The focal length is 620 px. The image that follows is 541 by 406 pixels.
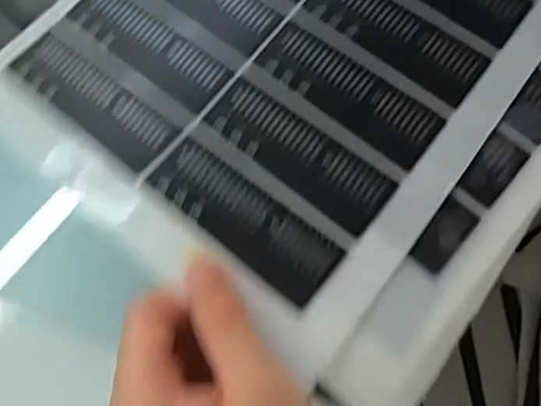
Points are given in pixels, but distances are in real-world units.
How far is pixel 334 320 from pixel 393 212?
0.175 ft

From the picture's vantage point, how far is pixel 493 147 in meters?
0.277

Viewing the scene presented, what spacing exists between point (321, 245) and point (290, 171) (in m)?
0.037

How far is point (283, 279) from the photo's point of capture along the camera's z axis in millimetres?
268

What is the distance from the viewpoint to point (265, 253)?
272 mm

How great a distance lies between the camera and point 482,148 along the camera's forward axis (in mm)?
278

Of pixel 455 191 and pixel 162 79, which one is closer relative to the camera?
pixel 455 191

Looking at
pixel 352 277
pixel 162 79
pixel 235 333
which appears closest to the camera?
pixel 235 333

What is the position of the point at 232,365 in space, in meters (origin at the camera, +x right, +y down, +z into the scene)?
(-0.013, 0.059, 0.239)

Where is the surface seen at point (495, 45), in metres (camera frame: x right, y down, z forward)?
(0.110, -0.076, 0.286)

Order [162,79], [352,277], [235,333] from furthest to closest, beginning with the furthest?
1. [162,79]
2. [352,277]
3. [235,333]

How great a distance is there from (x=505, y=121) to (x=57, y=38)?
227 mm

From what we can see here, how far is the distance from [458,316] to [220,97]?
5.77 inches

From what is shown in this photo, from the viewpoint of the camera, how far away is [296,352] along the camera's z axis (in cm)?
26.1

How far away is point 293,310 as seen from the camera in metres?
0.265

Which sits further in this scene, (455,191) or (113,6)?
(113,6)

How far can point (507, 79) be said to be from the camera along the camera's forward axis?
11.19 inches

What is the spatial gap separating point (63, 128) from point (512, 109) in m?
0.215

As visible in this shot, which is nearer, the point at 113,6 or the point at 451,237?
the point at 451,237

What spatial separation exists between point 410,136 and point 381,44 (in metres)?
0.051

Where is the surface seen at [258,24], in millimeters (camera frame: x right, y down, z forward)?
(-6, -90, 303)

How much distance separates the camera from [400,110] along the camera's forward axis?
0.284 metres

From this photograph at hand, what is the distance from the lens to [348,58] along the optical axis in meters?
0.292
